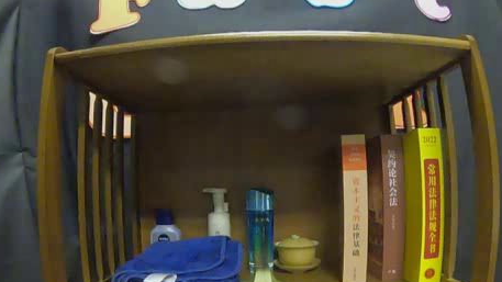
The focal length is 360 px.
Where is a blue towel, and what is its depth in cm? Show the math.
Position in the image: (202, 259)
Opposite edges: (113, 278), (244, 266)
Size in the image = √((244 − 113)² + (278 − 266)²) = 132 px
Physical size ≈ 20.5 cm
Distance from the camera = focal length × physical size ÷ size in the image = 360 × 20.5 ÷ 132 = 55.9 cm
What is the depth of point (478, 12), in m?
1.103
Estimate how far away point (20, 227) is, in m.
1.024
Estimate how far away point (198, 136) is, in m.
0.774
